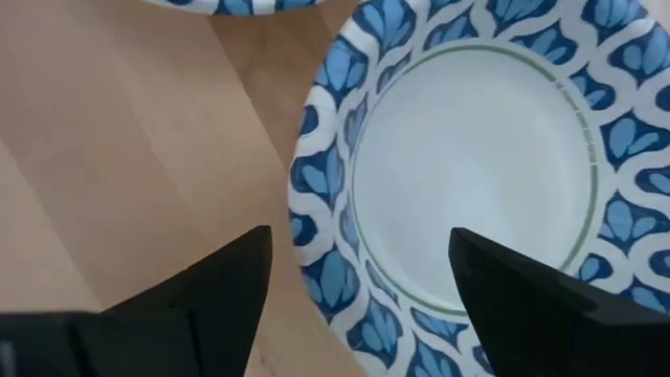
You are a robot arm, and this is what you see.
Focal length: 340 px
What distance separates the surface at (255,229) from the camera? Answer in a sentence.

The surface at (255,229) sits about 100 millimeters away.

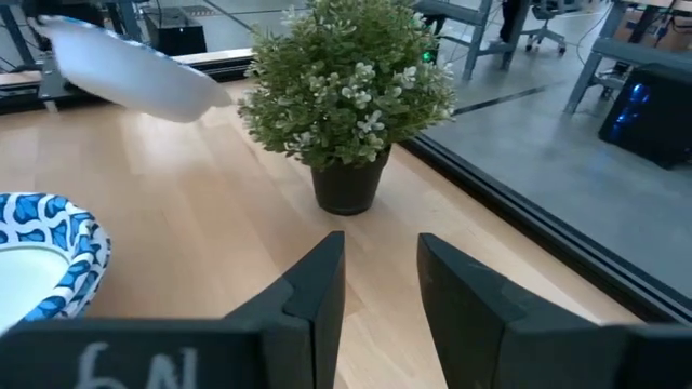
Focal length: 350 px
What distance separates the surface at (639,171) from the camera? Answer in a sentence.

The surface at (639,171) sits about 2116 millimeters away.

